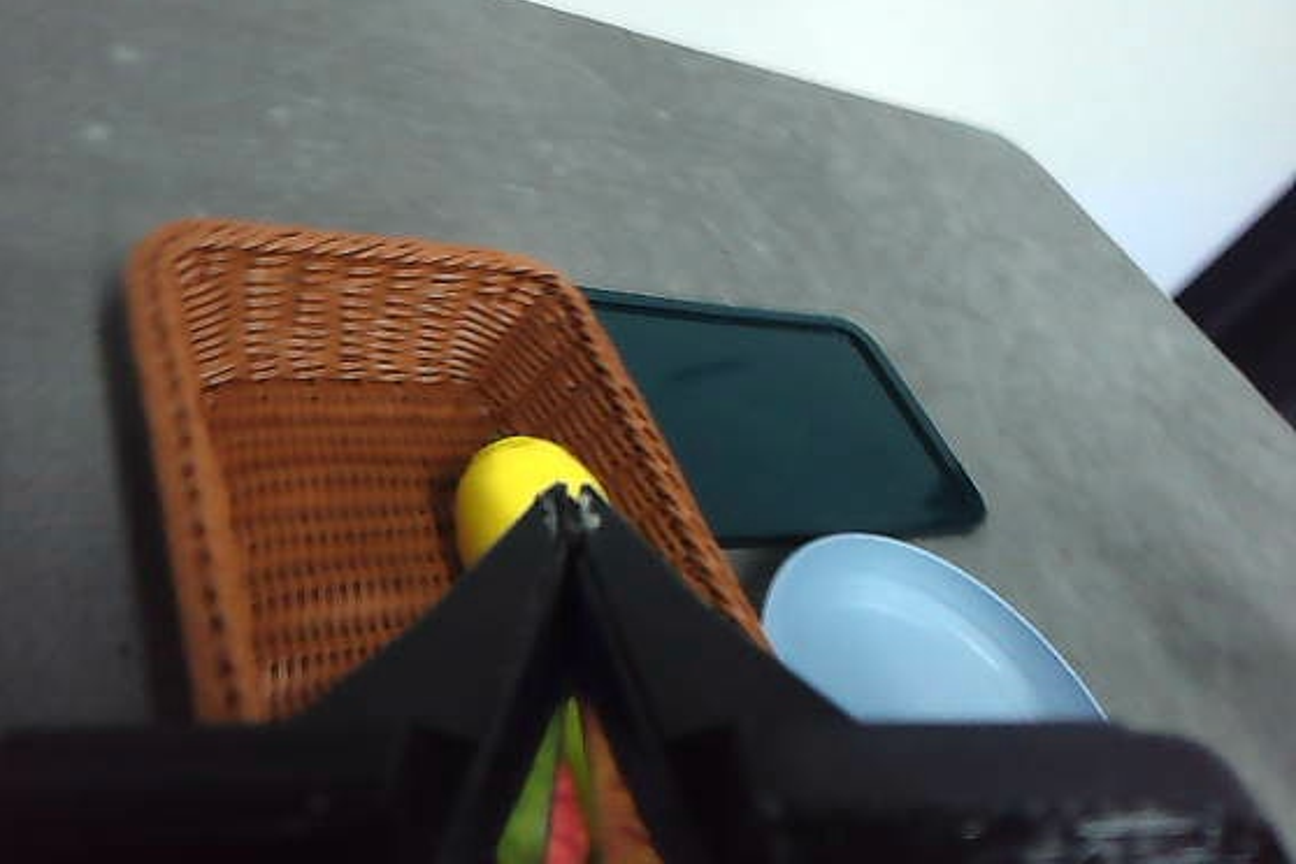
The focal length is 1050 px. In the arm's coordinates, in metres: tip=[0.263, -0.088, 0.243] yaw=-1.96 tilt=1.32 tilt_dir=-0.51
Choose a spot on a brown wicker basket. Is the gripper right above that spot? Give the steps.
Brown wicker basket: pixel (328, 375)
Where the gripper would land: below the image
Error right in the image: about -0.013 m
Error up in the image: about 0.246 m
Image right, in the arm's axes = (cos(yaw), sin(yaw)) = (cos(-1.96), sin(-1.96)) = (-0.379, -0.925)
Image up, in the arm's axes = (-sin(yaw), cos(yaw)) = (0.925, -0.379)
Move = error right * image right + error up * image up = -0.013 * (-0.379, -0.925) + 0.246 * (0.925, -0.379) = (0.232, -0.081) m
Goal = tip + move = (0.263, -0.088) + (0.232, -0.081) = (0.495, -0.169) m
Distance to move = sqrt(0.232^2 + (-0.081)^2) = 0.246 m
Lined up (within 0.02 m)? 0.246 >= 0.02, so no
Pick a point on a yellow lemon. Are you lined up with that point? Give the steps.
Yellow lemon: pixel (514, 470)
Where the gripper would land: below the image
Error right in the image: about 0.054 m
Error up in the image: about 0.177 m
Image right, in the arm's axes = (cos(yaw), sin(yaw)) = (cos(-1.96), sin(-1.96)) = (-0.379, -0.925)
Image up, in the arm's axes = (-sin(yaw), cos(yaw)) = (0.925, -0.379)
Move = error right * image right + error up * image up = 0.054 * (-0.379, -0.925) + 0.177 * (0.925, -0.379) = (0.143, -0.117) m
Goal = tip + move = (0.263, -0.088) + (0.143, -0.117) = (0.406, -0.205) m
Distance to move = sqrt(0.143^2 + (-0.117)^2) = 0.185 m
Lined up (within 0.02 m)? 0.185 >= 0.02, so no
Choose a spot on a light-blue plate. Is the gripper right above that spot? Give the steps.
Light-blue plate: pixel (890, 630)
Where the gripper would land: below the image
Error right in the image: about 0.273 m
Error up in the image: about 0.221 m
Image right, in the arm's axes = (cos(yaw), sin(yaw)) = (cos(-1.96), sin(-1.96)) = (-0.379, -0.925)
Image up, in the arm's axes = (-sin(yaw), cos(yaw)) = (0.925, -0.379)
Move = error right * image right + error up * image up = 0.273 * (-0.379, -0.925) + 0.221 * (0.925, -0.379) = (0.101, -0.336) m
Goal = tip + move = (0.263, -0.088) + (0.101, -0.336) = (0.364, -0.424) m
Distance to move = sqrt(0.101^2 + (-0.336)^2) = 0.351 m
Lined up (within 0.02 m)? 0.351 >= 0.02, so no
